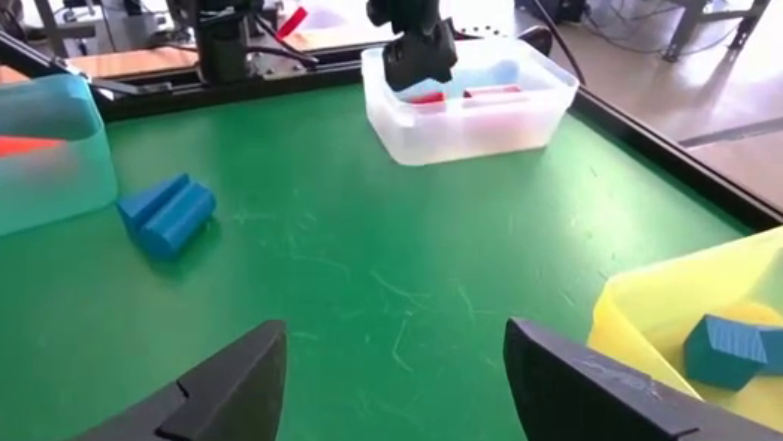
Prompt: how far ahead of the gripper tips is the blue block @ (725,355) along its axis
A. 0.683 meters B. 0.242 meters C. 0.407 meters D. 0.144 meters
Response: D.

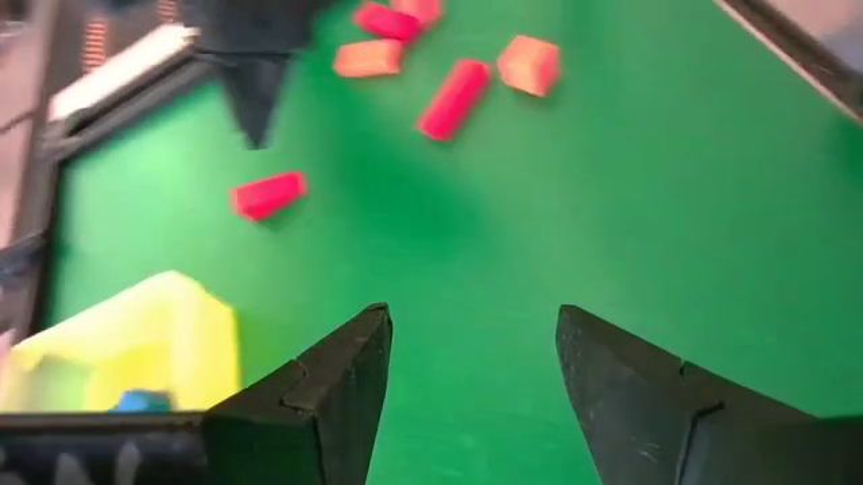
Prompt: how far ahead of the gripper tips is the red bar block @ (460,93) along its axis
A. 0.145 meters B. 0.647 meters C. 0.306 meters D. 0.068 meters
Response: C.

